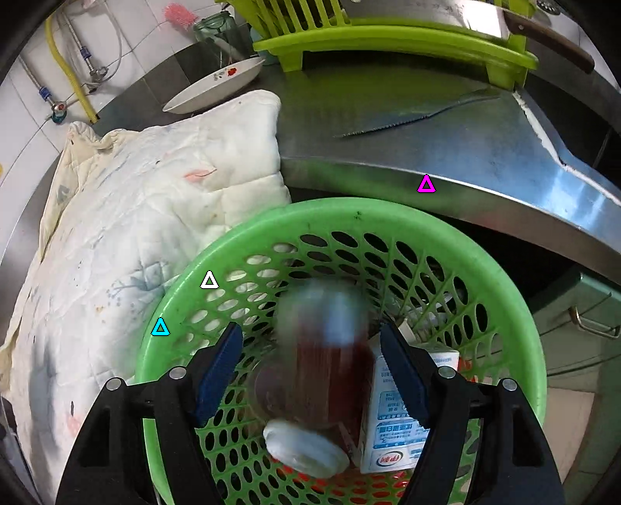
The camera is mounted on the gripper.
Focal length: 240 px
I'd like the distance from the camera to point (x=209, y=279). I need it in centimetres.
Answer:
17.1 cm
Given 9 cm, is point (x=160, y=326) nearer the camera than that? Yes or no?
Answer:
No
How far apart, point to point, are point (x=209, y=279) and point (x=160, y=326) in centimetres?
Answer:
5.4 cm
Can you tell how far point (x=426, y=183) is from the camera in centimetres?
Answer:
12.2 cm
